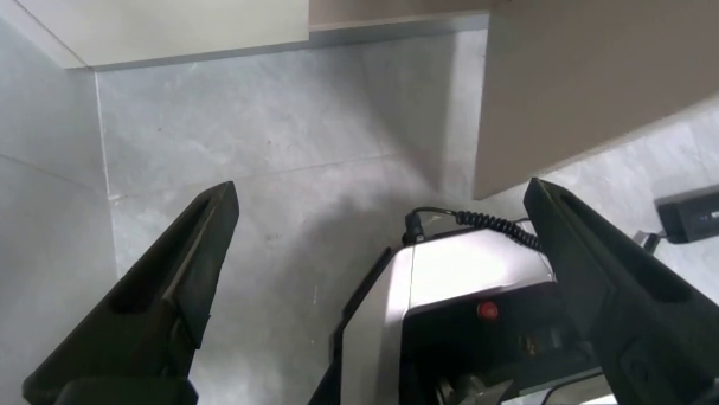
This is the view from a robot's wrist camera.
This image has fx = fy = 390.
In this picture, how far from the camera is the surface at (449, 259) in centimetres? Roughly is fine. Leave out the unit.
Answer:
56
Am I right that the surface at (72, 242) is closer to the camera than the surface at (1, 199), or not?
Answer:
Nope
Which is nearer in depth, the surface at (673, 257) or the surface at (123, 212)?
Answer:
surface at (123, 212)
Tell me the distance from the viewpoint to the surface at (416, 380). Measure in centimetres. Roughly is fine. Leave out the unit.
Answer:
55
